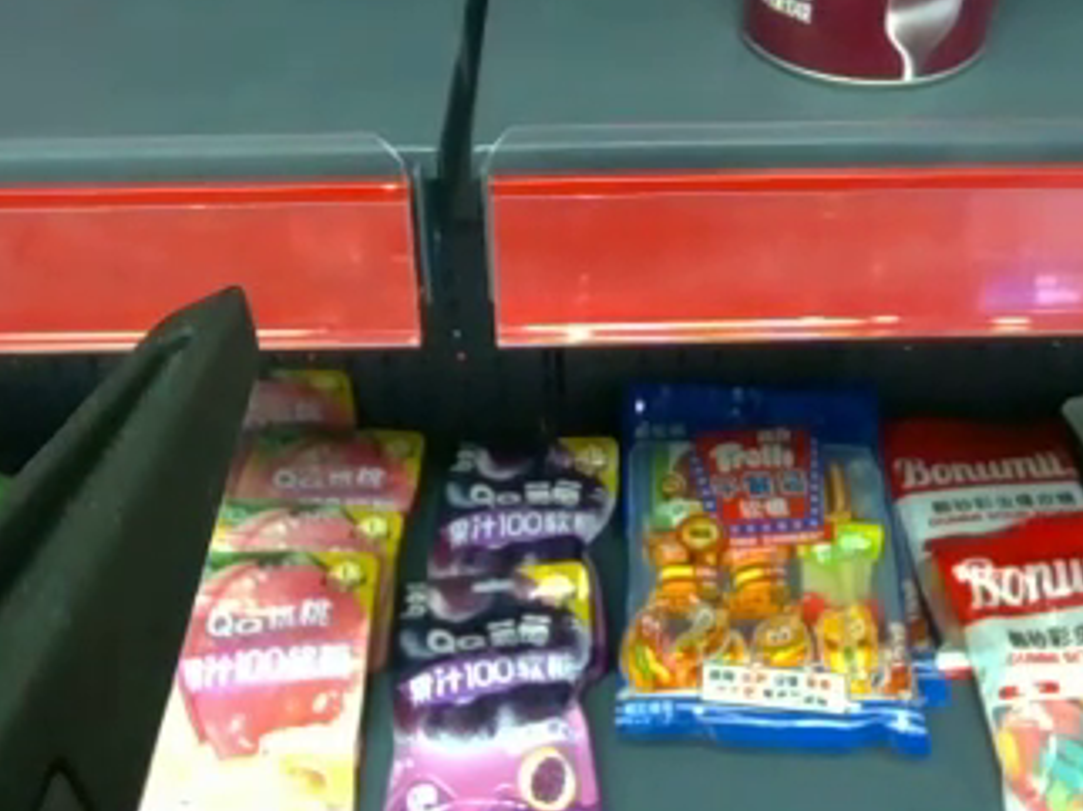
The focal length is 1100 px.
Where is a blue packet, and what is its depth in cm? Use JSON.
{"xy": [761, 654], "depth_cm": 59.8}
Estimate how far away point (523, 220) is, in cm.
25.5
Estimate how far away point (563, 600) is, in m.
0.637
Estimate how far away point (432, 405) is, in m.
0.735
